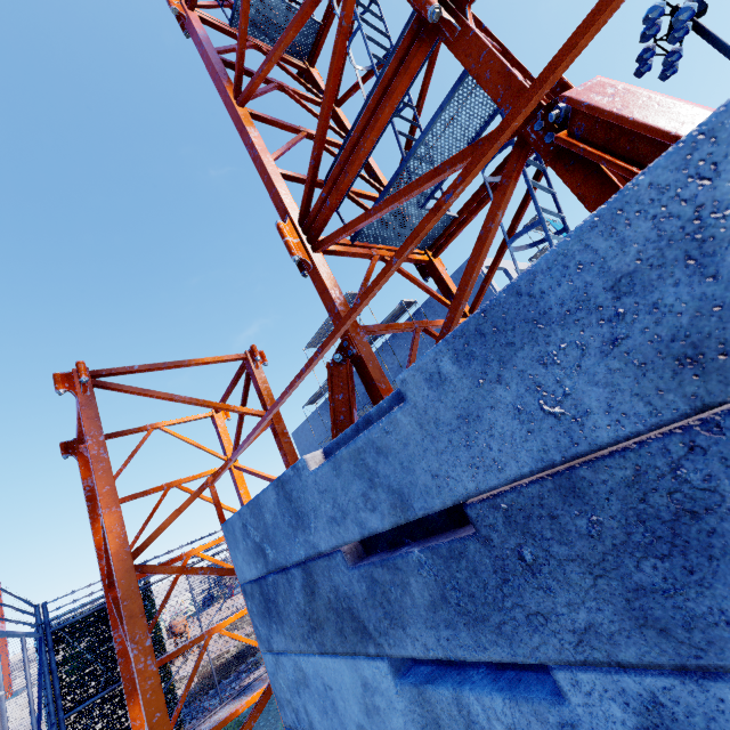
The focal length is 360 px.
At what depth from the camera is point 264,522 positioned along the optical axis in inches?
98.4

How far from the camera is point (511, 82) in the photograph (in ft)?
7.51

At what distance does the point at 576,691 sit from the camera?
3.45 feet

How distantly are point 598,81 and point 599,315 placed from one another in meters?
1.76

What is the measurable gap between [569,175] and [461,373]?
1.70 meters

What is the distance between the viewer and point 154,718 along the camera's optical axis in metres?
3.48

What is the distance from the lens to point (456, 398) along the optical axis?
122 cm

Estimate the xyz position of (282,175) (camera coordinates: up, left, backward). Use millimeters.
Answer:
(2467, 1074, -4742)

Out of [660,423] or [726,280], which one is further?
[660,423]

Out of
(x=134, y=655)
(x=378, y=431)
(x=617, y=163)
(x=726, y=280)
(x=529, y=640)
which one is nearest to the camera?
(x=726, y=280)

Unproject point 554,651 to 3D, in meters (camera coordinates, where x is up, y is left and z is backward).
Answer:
(-0.85, -0.56, -1.08)

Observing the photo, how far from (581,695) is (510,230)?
477 cm

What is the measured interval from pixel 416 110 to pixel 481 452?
6.07 meters

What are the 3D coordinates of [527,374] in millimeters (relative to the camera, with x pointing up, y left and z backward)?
(-28, -462, -1038)

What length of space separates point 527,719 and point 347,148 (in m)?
4.01

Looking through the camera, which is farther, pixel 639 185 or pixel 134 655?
pixel 134 655

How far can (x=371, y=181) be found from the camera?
6.09 m

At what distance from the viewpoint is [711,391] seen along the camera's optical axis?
761 mm

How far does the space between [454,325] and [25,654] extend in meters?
5.55

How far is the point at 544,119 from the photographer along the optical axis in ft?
7.06

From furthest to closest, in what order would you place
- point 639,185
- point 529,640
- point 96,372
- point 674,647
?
point 96,372, point 529,640, point 674,647, point 639,185

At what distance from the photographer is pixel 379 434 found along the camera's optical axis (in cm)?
153

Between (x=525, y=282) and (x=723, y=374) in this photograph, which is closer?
(x=723, y=374)
